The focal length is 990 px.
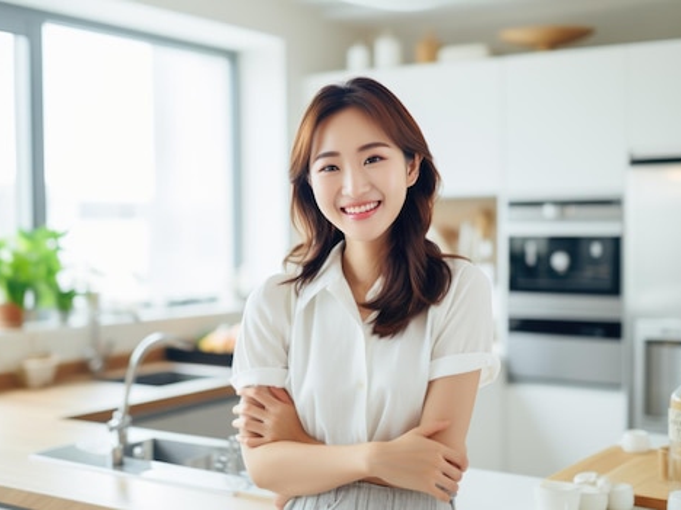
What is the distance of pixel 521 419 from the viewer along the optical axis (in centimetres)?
440

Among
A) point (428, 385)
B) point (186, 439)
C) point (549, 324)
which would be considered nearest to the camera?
point (428, 385)

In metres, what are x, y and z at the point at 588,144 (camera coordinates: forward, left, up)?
(4.26, -1.07, 0.48)

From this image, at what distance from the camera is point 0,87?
3887 millimetres

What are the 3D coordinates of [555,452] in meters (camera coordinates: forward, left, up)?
(4.31, -0.93, -0.86)

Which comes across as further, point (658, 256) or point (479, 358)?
point (658, 256)

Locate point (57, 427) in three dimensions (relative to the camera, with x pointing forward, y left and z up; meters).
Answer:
(2.91, 0.84, -0.51)

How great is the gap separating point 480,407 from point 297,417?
296cm

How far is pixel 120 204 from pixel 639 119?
7.59 feet

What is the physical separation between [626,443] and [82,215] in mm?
2760

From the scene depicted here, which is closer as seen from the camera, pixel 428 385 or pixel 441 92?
pixel 428 385

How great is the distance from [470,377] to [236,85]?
3874 millimetres

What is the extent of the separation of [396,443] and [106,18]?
330cm

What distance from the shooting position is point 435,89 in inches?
183

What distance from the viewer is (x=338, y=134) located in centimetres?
145

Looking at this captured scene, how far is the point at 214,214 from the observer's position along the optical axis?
16.5 ft

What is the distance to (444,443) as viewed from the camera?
1427 millimetres

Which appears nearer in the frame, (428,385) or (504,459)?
(428,385)

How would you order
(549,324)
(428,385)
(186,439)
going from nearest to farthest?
(428,385) < (186,439) < (549,324)

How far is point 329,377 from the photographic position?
147cm

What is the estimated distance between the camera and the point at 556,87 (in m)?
4.32

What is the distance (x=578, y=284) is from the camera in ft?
14.2

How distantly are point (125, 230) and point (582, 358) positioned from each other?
2.13 m
